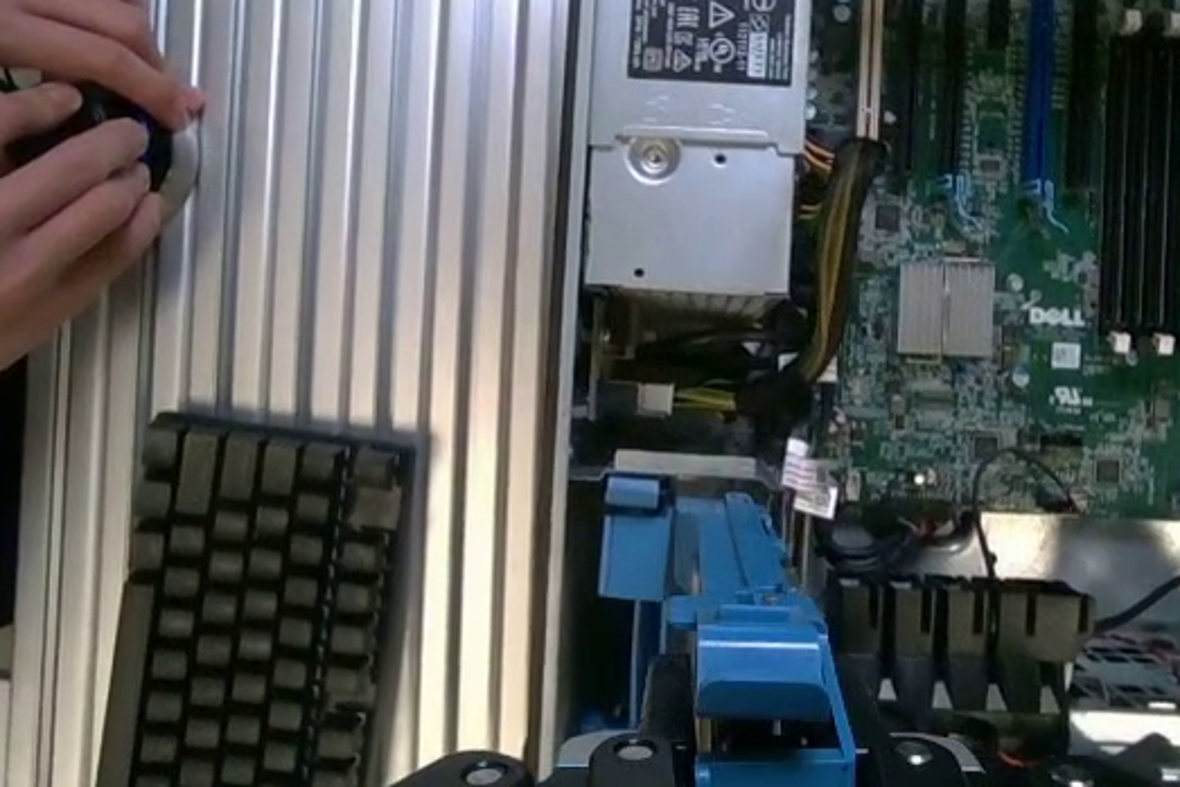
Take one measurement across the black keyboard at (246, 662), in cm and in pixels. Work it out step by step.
Real size ~ 12.4 cm
Edges: (117, 644), (381, 682)
Size in pixels = sqrt((381 - 117)**2 + (682 - 644)**2) = 267 px
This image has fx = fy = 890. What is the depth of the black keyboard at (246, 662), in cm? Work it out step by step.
Distance = focal length * real size / size in pixels = 890 * 12.4 / 267 = 41.3 cm
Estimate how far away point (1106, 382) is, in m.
0.420
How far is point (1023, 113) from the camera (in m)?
0.419
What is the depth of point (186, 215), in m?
0.446
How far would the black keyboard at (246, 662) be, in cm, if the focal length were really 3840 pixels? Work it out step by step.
Distance = focal length * real size / size in pixels = 3840 * 12.4 / 267 = 178.3 cm
